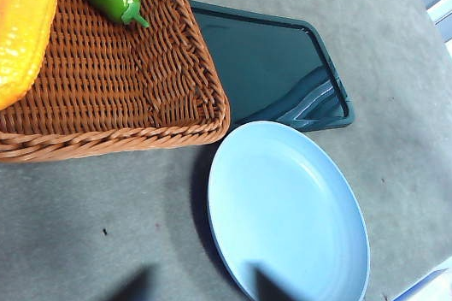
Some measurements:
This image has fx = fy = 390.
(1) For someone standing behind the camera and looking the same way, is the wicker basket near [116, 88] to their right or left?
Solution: Left.
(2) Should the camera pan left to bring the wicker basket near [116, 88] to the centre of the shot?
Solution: Yes.
